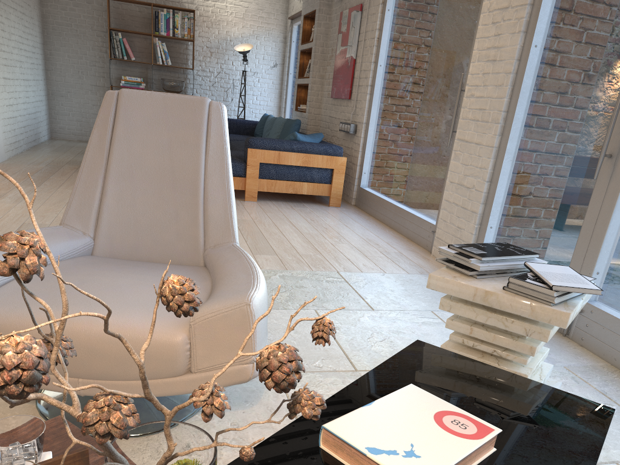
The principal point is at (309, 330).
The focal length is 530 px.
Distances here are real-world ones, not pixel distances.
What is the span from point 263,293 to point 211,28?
9080 millimetres

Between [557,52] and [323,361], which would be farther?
[557,52]

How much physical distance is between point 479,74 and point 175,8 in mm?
6696

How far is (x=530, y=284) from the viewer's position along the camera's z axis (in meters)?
1.75

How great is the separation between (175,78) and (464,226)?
23.7 ft

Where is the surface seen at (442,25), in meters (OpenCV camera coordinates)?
(1.08, -2.49, 4.31)

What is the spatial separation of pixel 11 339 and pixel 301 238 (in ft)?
13.4

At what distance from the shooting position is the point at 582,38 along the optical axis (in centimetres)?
288

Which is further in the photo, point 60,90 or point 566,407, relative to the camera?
point 60,90

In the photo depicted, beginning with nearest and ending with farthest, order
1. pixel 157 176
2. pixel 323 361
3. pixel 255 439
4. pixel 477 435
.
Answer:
pixel 477 435
pixel 255 439
pixel 157 176
pixel 323 361

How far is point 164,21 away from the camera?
8425 mm

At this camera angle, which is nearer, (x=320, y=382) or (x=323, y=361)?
(x=320, y=382)

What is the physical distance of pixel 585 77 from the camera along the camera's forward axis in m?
2.85

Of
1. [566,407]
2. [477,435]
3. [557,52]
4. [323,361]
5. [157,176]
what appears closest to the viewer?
[477,435]

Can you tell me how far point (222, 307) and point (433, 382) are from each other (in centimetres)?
62

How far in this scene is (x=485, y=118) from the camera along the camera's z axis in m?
3.57

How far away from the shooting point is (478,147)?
3649 millimetres

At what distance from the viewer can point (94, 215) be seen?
1.97 metres

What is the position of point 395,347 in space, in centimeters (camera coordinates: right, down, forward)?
(41, 8, 252)

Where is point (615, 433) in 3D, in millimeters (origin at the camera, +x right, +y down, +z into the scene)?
(1164, 390, 2012)

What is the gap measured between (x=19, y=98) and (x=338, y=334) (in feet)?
21.9

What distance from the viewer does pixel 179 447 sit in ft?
2.07

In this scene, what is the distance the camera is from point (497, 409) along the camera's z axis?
138 cm
